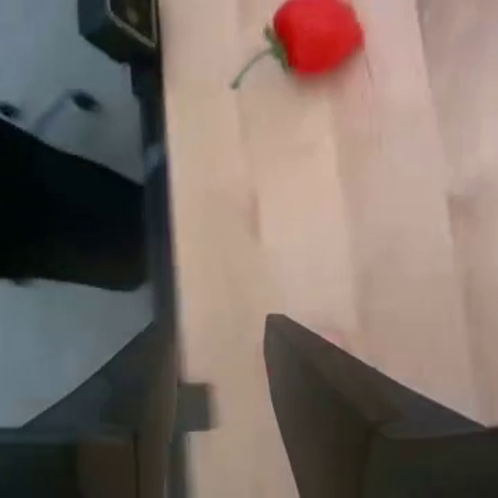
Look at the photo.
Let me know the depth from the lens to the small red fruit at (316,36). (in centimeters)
21.6 centimeters.
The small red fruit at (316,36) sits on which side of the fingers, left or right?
Right.
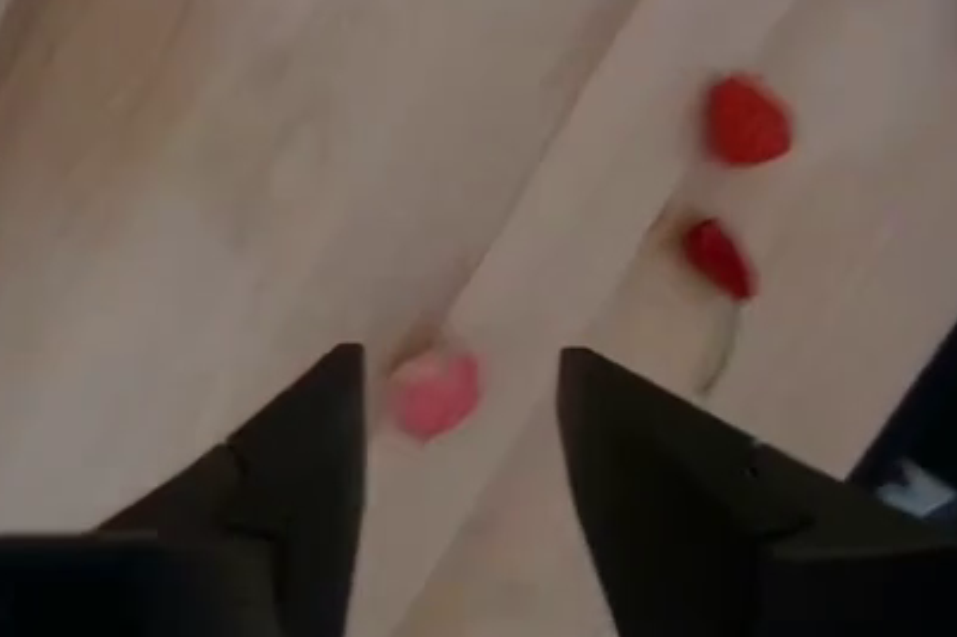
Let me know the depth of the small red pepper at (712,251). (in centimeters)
24.0 centimeters.
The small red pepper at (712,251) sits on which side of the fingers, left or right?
Right.
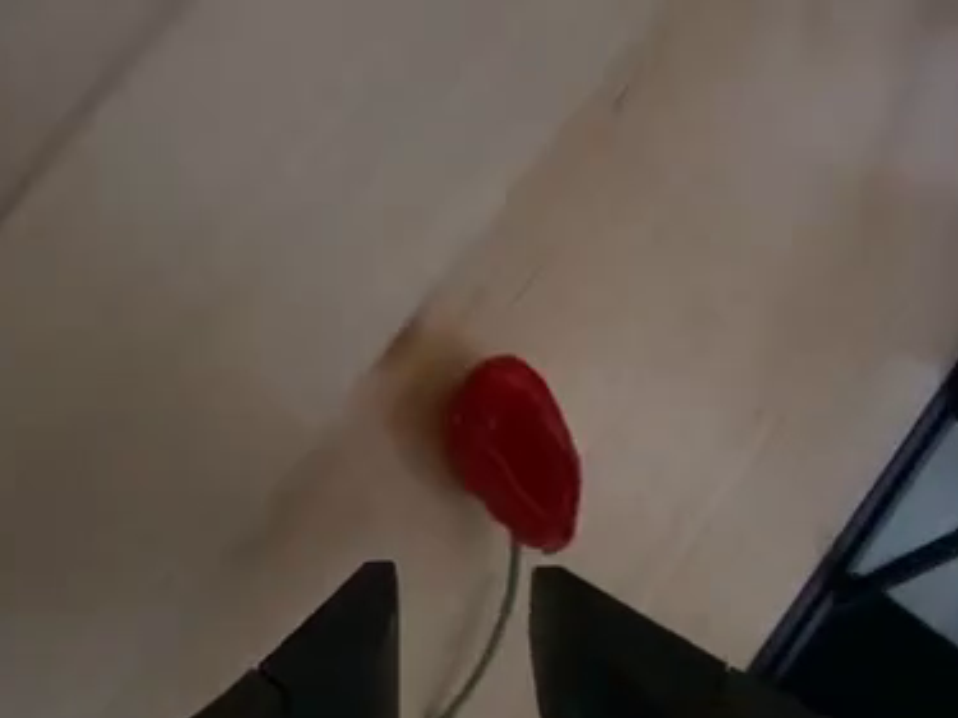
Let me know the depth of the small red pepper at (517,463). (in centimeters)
12.8 centimeters.
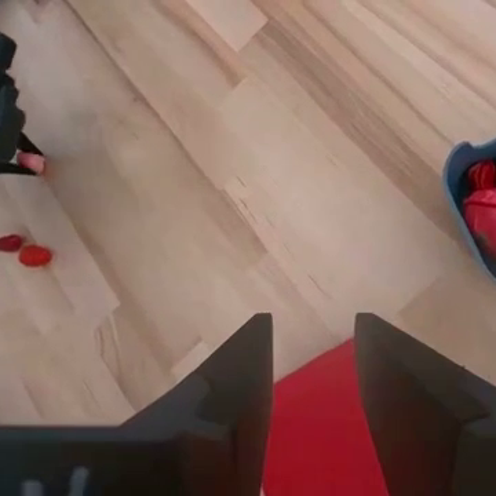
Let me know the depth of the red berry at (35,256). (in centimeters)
44.1 centimeters.
